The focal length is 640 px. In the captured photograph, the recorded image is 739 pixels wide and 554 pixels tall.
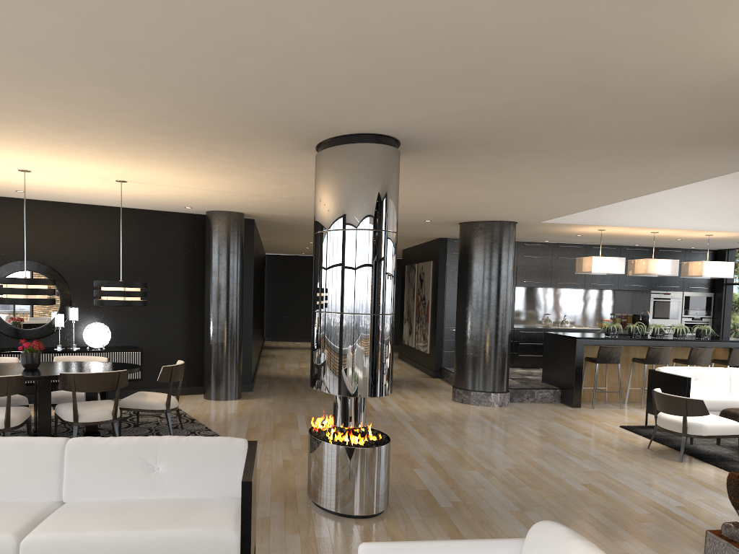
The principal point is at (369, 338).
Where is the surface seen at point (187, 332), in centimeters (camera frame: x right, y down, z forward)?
(-275, -9, 961)

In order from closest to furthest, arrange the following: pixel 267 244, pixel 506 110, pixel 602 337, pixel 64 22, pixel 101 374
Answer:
pixel 64 22
pixel 506 110
pixel 101 374
pixel 602 337
pixel 267 244

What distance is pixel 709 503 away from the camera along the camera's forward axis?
5.21m

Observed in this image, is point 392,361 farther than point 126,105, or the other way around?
point 392,361

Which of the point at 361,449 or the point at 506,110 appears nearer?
the point at 506,110

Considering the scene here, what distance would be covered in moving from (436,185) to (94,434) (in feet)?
14.5

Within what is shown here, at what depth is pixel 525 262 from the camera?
12.5 meters

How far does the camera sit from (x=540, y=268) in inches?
496

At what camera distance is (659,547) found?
4.26 metres

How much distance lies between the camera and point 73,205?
8.69 metres

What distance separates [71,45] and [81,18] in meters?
0.35

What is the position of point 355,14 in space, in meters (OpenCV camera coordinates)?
(-0.06, -1.28, 2.52)

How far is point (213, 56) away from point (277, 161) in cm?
246

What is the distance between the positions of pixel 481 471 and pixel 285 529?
2.28 m

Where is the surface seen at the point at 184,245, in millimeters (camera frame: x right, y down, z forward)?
(-2755, -1376, 9481)

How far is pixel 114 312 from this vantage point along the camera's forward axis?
9.06 m

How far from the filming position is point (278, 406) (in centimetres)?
897

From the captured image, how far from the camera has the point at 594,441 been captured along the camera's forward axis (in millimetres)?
7389

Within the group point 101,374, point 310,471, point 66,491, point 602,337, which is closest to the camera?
point 66,491

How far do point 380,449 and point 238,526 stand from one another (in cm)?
171

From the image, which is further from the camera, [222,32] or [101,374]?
[101,374]

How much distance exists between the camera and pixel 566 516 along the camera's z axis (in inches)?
189

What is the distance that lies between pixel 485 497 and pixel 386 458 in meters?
1.05
